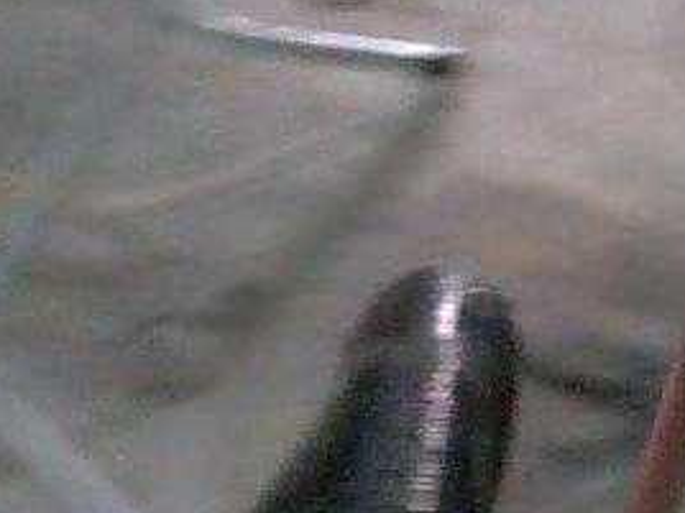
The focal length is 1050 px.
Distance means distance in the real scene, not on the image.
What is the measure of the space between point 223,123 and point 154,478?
31.7 centimetres

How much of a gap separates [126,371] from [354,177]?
24.5 centimetres

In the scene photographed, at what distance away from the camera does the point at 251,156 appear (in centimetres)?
93.6

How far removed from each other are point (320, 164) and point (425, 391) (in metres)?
0.844

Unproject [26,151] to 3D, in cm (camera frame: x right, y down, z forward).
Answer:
(-28.1, -9.5, 100.9)

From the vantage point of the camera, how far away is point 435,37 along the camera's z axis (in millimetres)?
939

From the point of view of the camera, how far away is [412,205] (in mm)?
872

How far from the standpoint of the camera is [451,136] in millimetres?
889

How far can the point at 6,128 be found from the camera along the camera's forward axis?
1.028m

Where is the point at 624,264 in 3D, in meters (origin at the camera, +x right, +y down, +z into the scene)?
(0.223, 0.006, 0.797)

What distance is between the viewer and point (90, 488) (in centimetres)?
80.0

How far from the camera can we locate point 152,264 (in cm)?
91.9

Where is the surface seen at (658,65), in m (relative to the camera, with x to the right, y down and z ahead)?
(0.270, -0.166, 0.862)

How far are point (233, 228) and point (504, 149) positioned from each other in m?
0.240

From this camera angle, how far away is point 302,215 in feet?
2.941

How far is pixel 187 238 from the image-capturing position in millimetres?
920
